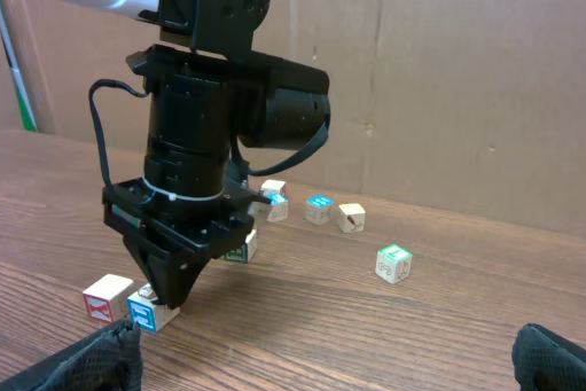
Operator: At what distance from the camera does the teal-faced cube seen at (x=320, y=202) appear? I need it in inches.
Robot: 21 inches.
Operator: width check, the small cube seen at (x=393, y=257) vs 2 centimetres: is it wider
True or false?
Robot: True.
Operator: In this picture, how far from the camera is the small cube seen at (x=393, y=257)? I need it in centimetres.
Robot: 42 centimetres.
